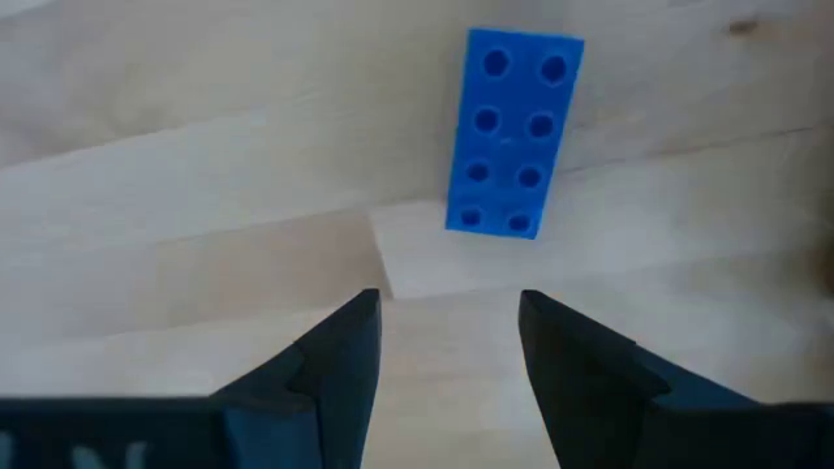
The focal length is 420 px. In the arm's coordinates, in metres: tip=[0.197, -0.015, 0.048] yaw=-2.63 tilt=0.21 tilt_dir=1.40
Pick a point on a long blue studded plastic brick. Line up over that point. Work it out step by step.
Long blue studded plastic brick: at (515, 134)
Going straight down, the gripper lands at: (461, 229)
Error right in the picture ≈ 0.014 m
Error up in the picture ≈ 0.033 m
Picture right, in the arm's axes = (cos(yaw), sin(yaw)) = (cos(-2.63), sin(-2.63)) = (-0.872, -0.490)
Picture up, in the arm's axes = (-sin(yaw), cos(yaw)) = (0.490, -0.872)
Move = error right * picture right + error up * picture up = 0.014 * (-0.872, -0.490) + 0.033 * (0.490, -0.872) = (0.004, -0.036) m
New position = tip + move = (0.197, -0.015) + (0.004, -0.036) = (0.201, -0.051) m
Distance to move = sqrt(0.004^2 + (-0.036)^2) = 0.036 m
Lined up to begin with (within 0.02 m)? 0.036 >= 0.02, so no
